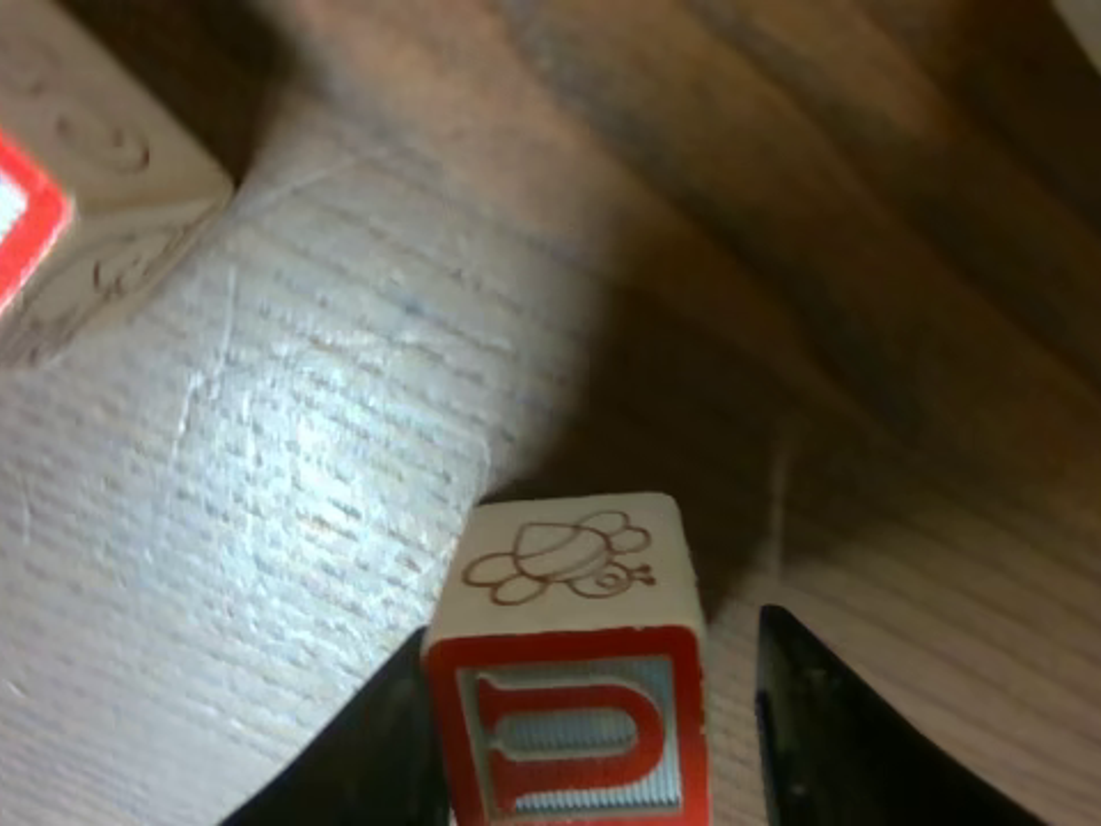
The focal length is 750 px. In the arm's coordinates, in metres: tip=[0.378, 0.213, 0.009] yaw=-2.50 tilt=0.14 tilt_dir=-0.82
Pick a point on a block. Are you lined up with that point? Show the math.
Block: pixel (567, 634)
Going straight down, the gripper lands at: (580, 682)
Gap right in the picture ≈ -0.002 m
Gap up in the picture ≈ 0.016 m
Picture right, in the arm's axes = (cos(yaw), sin(yaw)) = (cos(-2.50), sin(-2.50)) = (-0.801, -0.598)
Picture up, in the arm's axes = (-sin(yaw), cos(yaw)) = (0.598, -0.801)
Move = gap right * picture right + gap up * picture up = -0.002 * (-0.801, -0.598) + 0.016 * (0.598, -0.801) = (0.011, -0.012) m
New position = tip + move = (0.378, 0.213) + (0.011, -0.012) = (0.389, 0.201) m
Distance to move = sqrt(0.011^2 + (-0.012)^2) = 0.016 m
Lined up (within 0.02 m)? 0.016 < 0.02, so yes
